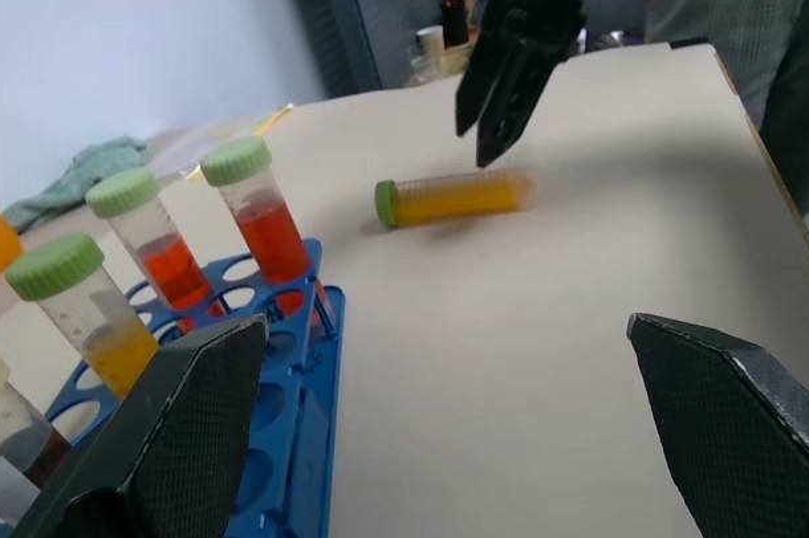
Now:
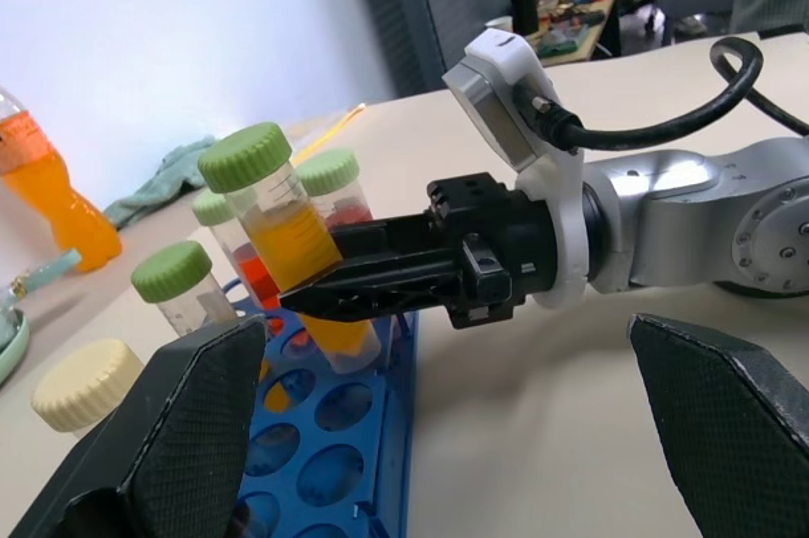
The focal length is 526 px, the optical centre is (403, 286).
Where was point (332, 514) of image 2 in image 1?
[237, 526]
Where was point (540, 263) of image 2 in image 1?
moved
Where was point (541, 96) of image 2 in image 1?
moved
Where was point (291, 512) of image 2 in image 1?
hidden
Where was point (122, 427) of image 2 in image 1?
on the gripper
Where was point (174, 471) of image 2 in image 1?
on the gripper
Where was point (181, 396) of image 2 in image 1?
on the gripper
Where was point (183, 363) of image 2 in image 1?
on the gripper
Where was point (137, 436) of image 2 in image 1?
on the gripper
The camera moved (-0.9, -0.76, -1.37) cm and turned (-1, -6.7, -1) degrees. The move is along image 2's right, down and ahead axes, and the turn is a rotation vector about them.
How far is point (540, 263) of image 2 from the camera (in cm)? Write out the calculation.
Match in image 1: it moved, so can't triangulate
Depth ≈ 21.4 cm
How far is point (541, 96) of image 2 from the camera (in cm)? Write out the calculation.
Match in image 1: it moved, so can't triangulate
Depth ≈ 17.6 cm
